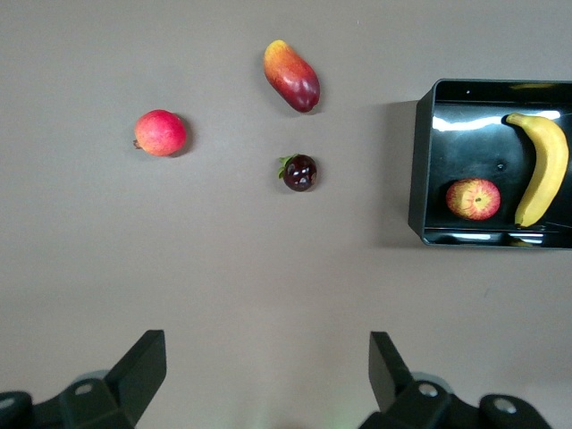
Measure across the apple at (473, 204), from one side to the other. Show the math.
Real span ≈ 6.7 cm
Edge pixels: (473, 178), (473, 220)
Apparent span = 220 - 178 = 42 px
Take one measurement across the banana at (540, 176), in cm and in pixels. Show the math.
Real span ≈ 15.9 cm
Edge pixels: (535, 116), (544, 213)
Apparent span = √((544 - 535)² + (213 - 116)²) = 97 px
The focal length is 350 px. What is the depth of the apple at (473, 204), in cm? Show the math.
Distance from the camera = focal length · real span / apparent span = 350 · 6.7 / 42 = 55.8 cm
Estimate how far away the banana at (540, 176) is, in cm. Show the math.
Distance from the camera = focal length · real span / apparent span = 350 · 15.9 / 97 = 57.4 cm
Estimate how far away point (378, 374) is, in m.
0.134
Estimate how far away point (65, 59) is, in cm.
60.3
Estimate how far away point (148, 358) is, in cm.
13.3
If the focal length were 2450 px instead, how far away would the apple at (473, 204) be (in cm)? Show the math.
Distance from the camera = focal length · real span / apparent span = 2450 · 6.7 / 42 = 390.8 cm
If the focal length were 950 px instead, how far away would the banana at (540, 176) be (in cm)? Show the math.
Distance from the camera = focal length · real span / apparent span = 950 · 15.9 / 97 = 155.7 cm
